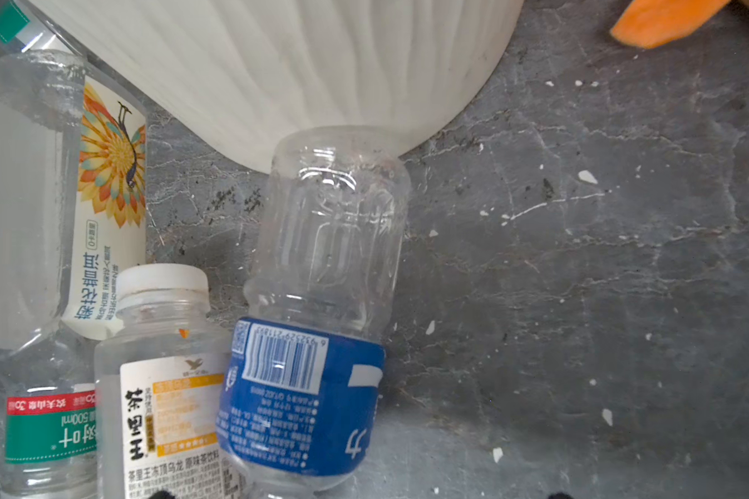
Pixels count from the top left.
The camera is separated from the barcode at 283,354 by 13.1 centimeters.
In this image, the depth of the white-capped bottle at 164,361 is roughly 15.2 centimeters.
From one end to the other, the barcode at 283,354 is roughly 2.9 centimeters.
